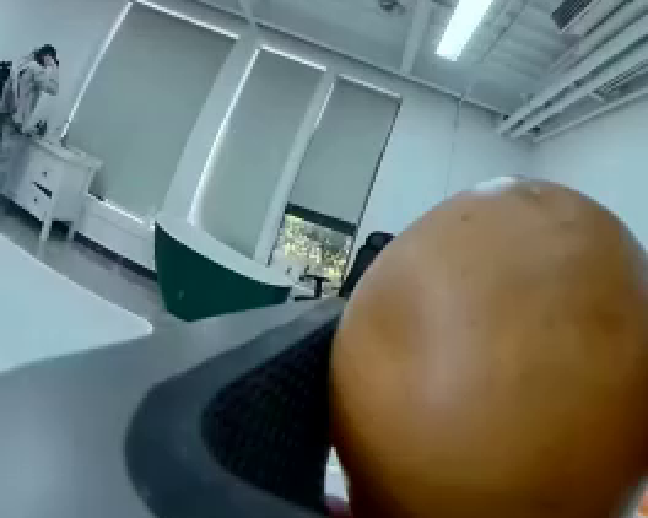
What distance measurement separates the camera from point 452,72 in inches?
124.45

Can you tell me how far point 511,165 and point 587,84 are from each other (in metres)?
1.601

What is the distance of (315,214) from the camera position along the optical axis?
149.79 inches

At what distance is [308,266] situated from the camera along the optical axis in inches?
152.96

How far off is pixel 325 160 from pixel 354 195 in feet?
1.469

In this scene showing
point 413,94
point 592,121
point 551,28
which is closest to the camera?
point 551,28

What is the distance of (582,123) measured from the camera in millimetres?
2376

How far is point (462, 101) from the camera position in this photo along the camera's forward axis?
3431 mm

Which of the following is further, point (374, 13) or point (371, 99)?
point (371, 99)

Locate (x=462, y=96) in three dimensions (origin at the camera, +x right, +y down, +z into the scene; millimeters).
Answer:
(1270, -1550, 3220)

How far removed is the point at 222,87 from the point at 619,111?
3.679 m

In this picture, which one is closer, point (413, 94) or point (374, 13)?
point (374, 13)

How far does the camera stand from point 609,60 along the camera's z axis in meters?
1.567

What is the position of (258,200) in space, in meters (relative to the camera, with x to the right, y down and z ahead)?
(-0.630, -0.540, 3.808)

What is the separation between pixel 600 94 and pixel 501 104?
1310 millimetres

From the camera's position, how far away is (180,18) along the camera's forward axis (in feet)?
12.132

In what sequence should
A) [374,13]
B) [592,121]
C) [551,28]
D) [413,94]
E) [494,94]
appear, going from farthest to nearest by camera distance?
[413,94] → [494,94] → [374,13] → [592,121] → [551,28]

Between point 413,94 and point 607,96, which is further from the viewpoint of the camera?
point 413,94

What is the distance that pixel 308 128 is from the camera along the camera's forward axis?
368.1 cm

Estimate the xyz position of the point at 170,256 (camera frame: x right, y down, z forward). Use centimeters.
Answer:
(-116.9, 2.1, 311.9)

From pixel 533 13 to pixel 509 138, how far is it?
1.762 m

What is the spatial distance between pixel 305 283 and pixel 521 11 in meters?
3.073

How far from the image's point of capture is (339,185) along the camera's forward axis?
3.743m
